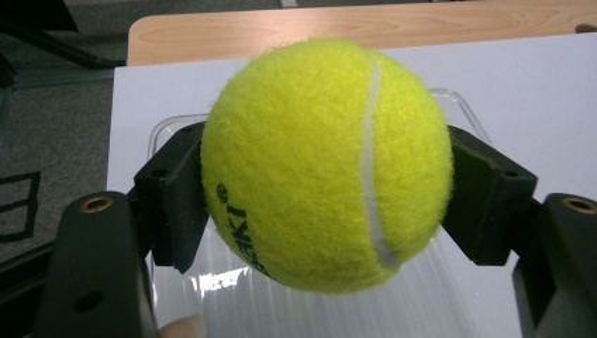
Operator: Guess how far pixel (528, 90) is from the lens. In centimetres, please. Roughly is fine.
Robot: 29 cm
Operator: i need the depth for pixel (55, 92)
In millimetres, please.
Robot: 1016 mm
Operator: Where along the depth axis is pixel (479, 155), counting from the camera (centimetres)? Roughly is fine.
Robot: 8 cm
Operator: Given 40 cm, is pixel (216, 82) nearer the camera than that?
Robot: yep
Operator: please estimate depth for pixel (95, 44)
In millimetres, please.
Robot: 1205 mm
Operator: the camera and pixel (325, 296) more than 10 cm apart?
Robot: yep
